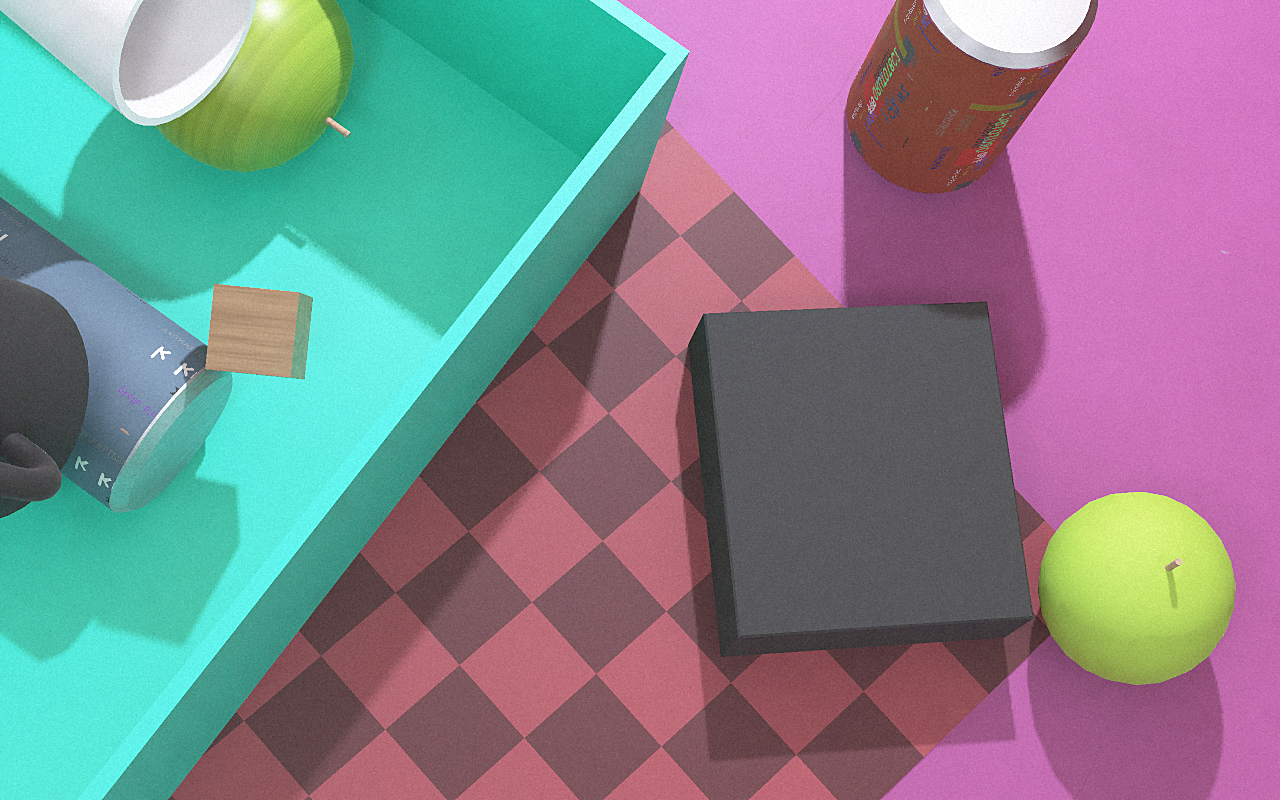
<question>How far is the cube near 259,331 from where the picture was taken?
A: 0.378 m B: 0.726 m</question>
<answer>B</answer>
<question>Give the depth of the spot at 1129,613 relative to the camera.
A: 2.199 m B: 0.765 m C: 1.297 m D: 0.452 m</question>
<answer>B</answer>
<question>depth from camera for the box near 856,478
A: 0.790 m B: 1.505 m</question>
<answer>A</answer>
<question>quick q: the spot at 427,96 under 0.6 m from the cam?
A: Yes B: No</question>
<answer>B</answer>
